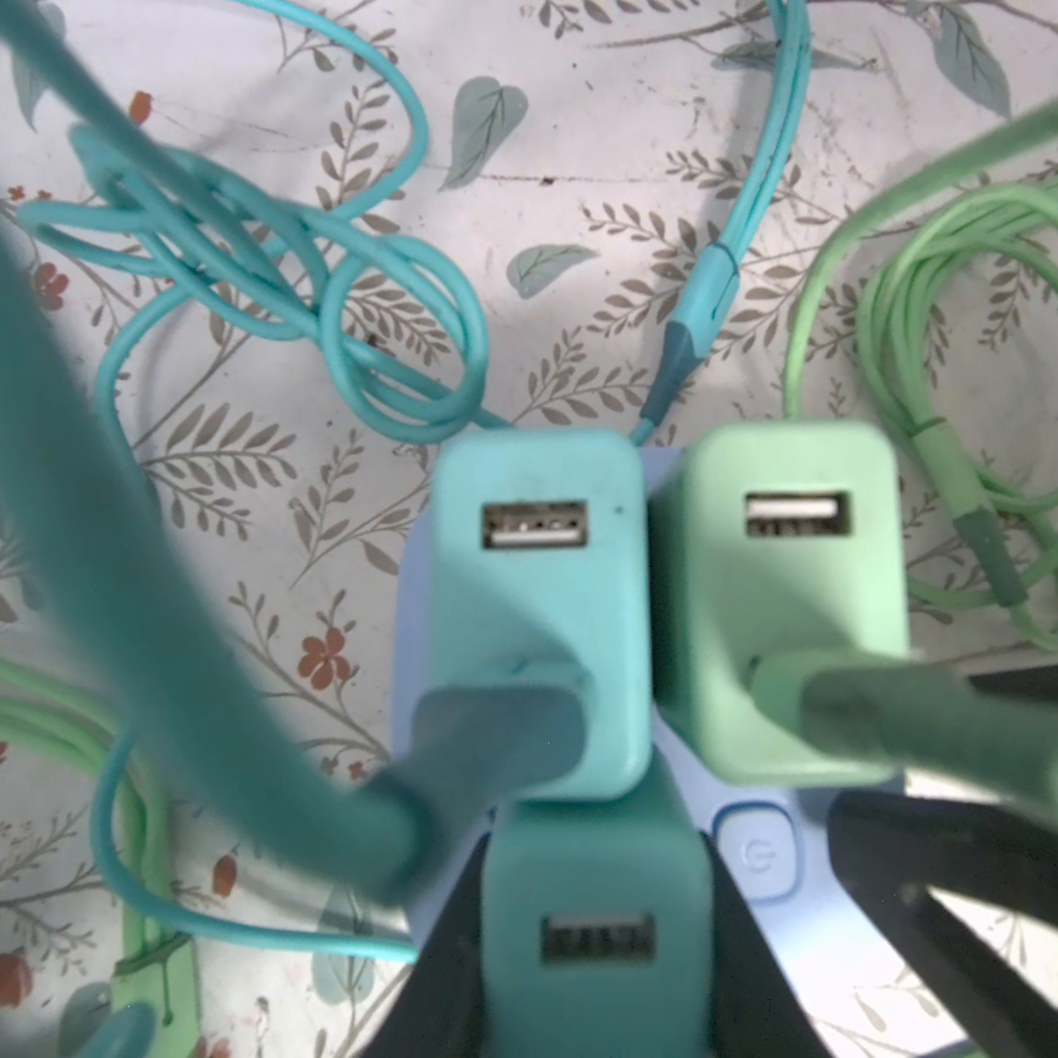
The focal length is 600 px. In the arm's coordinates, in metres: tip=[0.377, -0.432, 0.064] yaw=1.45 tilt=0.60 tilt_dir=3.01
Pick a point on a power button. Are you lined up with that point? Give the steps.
Power button: at (752, 828)
Going straight down, the gripper lands at: (585, 871)
Error right in the image ≈ 0.029 m
Error up in the image ≈ 0.003 m
Image right, in the arm's axes = (cos(yaw), sin(yaw)) = (cos(1.45), sin(1.45)) = (0.121, 0.993)
Image up, in the arm's axes = (-sin(yaw), cos(yaw)) = (-0.993, 0.121)
Move = error right × image right + error up × image up = 0.029 × (0.121, 0.993) + 0.003 × (-0.993, 0.121) = (0.001, 0.029) m
Target = tip + move = (0.377, -0.432) + (0.001, 0.029) = (0.378, -0.403) m
Length of the move = √(0.001² + 0.029²) = 0.029 m
Lined up (within 0.02 m)? 0.029 ≥ 0.02, so no
